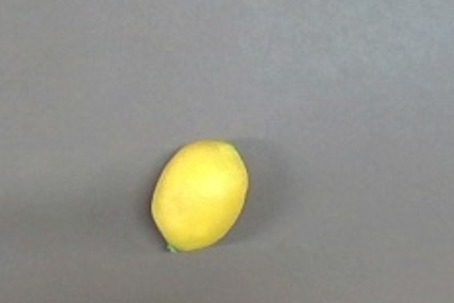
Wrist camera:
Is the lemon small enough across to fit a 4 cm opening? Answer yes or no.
no
